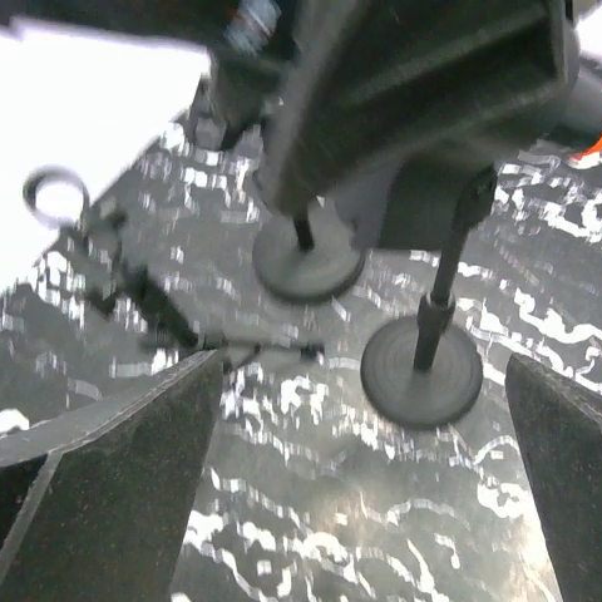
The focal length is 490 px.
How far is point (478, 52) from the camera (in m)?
0.117
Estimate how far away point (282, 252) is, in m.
0.494
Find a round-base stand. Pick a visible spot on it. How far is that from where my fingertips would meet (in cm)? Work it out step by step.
Where the fingertips would meet: pixel (363, 365), depth: about 14.9 cm
Round-base stand: pixel (417, 400), depth: about 44.1 cm
Ahead = object depth - fingertip depth = 44.1 - 14.9 = 29.2 cm
Right of the fingertips: about 4.4 cm
Down from the fingertips: about 6.7 cm
Straight-line distance = sqrt(ahead^2 + right^2 + down^2) = sqrt(29.2^2 + 4.4^2 + 6.7^2) = 30.3 cm
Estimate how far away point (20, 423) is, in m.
0.438
